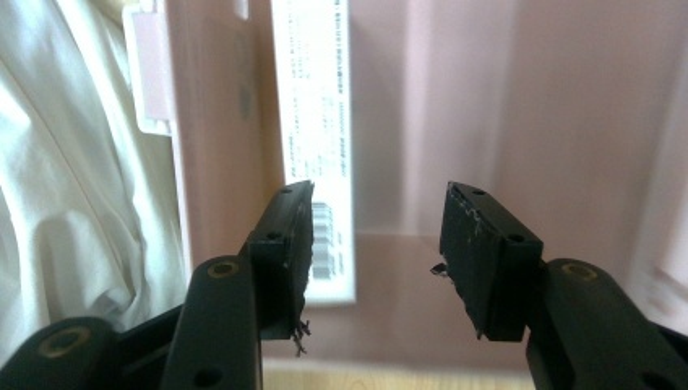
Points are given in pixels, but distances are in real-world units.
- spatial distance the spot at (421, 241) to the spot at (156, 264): 21.7 cm
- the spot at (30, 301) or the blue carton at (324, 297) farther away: not in the image
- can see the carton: yes
